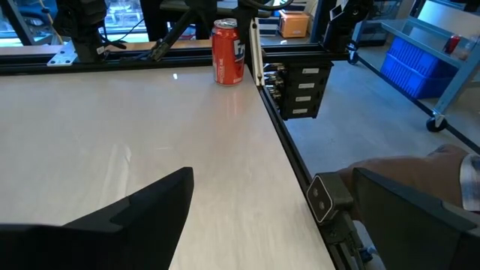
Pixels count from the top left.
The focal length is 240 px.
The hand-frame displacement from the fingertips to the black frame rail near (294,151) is 2.8 inches to the right, 3.9 inches down and 10.3 inches forward.
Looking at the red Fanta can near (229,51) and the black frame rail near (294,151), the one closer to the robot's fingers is the black frame rail.
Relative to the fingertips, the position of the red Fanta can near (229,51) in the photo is higher.
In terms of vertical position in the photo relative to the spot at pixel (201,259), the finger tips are further up.
